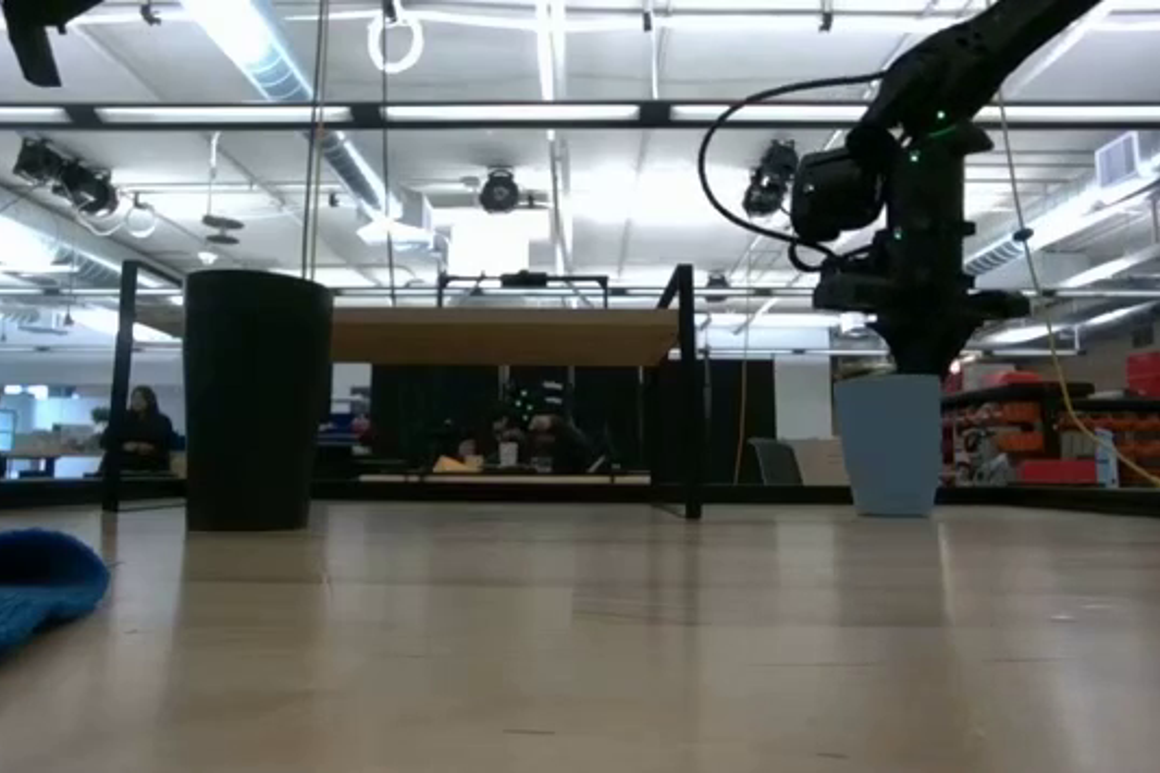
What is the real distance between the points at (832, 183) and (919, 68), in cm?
10.1
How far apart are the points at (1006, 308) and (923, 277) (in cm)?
8.2
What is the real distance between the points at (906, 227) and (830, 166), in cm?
8.9
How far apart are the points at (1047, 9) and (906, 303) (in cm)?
22.5
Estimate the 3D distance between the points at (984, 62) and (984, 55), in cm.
0.7
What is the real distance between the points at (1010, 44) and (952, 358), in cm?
23.4
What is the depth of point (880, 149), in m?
0.59
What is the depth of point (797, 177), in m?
0.61
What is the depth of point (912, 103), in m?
0.55
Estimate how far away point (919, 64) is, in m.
0.54
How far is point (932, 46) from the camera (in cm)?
54.0
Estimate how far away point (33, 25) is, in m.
0.49
